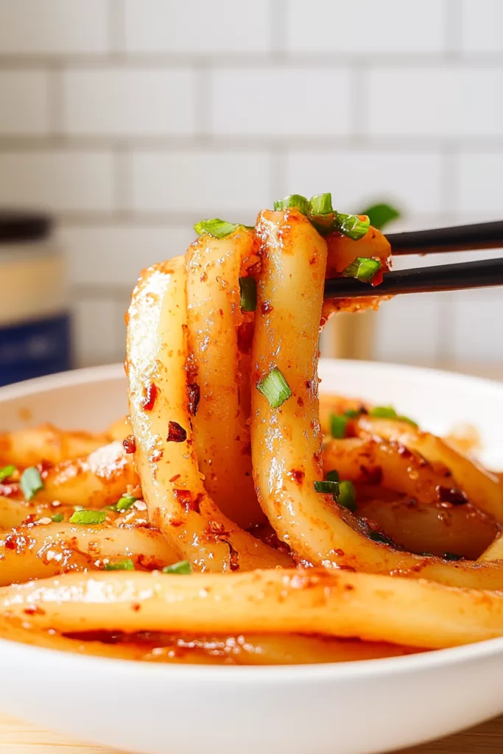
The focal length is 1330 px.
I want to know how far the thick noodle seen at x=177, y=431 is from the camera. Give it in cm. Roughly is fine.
28
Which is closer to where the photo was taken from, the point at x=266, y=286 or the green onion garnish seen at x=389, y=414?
point at x=266, y=286
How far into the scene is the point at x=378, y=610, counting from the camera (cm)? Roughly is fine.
25
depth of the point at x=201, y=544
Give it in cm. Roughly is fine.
28
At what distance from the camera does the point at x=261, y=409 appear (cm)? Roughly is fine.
29
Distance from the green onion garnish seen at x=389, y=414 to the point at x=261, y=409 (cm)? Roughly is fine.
9
